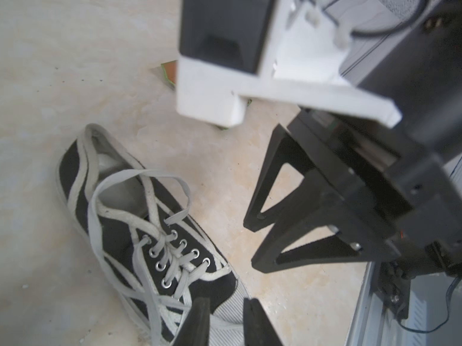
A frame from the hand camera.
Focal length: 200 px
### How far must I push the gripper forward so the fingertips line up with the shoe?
5.6 cm

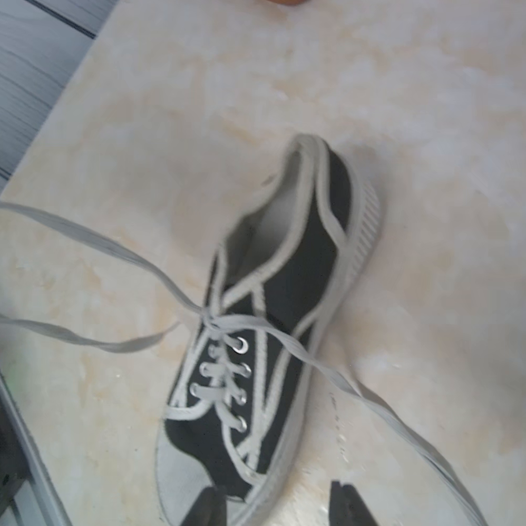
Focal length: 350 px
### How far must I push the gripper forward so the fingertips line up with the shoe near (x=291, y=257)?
10.6 cm

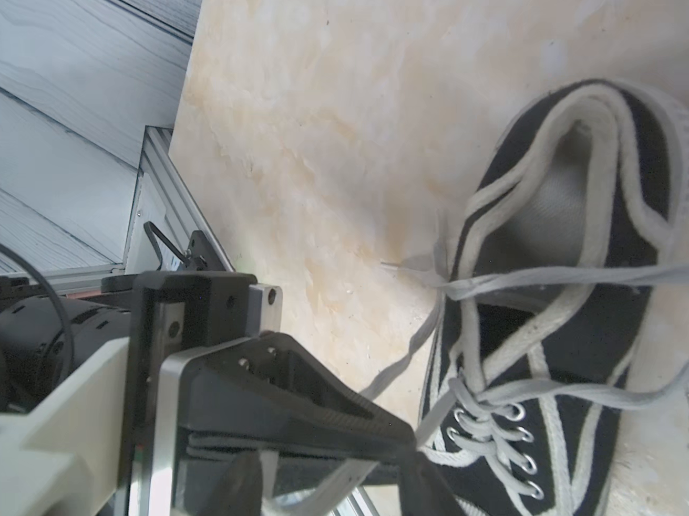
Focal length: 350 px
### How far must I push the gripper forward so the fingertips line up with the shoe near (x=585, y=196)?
5.6 cm

